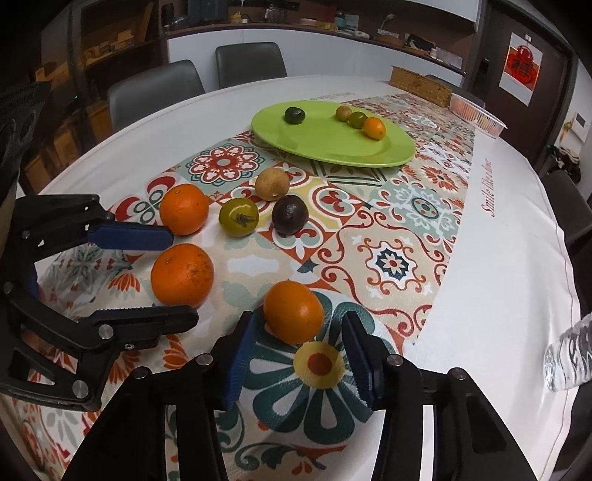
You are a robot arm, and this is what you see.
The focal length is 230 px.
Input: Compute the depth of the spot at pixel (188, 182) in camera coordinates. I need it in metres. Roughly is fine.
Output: 0.21
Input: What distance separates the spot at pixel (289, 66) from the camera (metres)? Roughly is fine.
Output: 1.01
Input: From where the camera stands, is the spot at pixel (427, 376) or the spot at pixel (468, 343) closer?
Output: spot at pixel (427, 376)
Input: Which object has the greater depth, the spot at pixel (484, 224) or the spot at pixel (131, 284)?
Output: spot at pixel (484, 224)
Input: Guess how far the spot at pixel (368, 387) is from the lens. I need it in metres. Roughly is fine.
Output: 0.07
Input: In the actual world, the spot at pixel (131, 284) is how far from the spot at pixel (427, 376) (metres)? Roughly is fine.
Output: 0.19
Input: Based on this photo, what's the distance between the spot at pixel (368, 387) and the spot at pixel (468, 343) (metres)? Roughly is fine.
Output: 0.11
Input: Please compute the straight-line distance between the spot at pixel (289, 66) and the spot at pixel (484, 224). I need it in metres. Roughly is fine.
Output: 1.38
